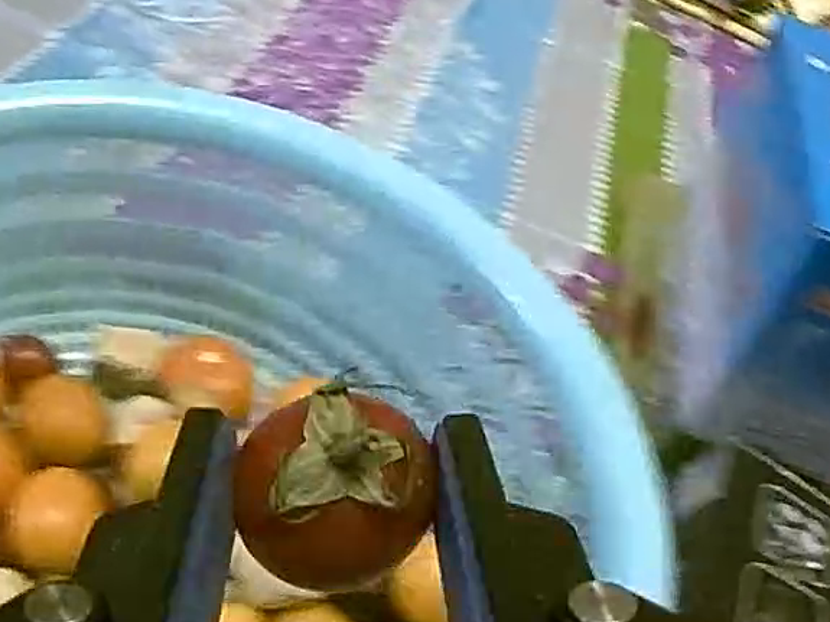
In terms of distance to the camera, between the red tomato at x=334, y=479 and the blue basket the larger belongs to the blue basket.
